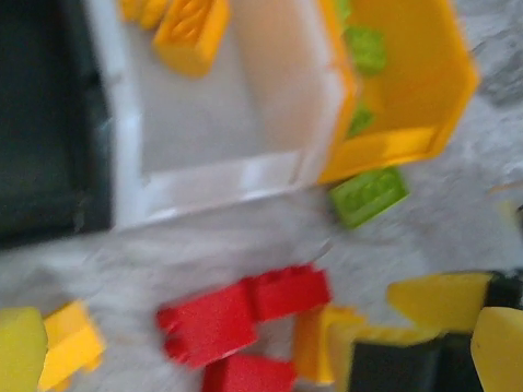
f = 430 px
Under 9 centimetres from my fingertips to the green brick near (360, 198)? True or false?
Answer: False.
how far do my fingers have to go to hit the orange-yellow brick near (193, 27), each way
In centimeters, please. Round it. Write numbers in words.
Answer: Left four centimetres / up four centimetres / forward twenty centimetres.
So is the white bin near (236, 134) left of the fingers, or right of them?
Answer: Left.
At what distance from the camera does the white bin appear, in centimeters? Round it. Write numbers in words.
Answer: Twenty-eight centimetres.
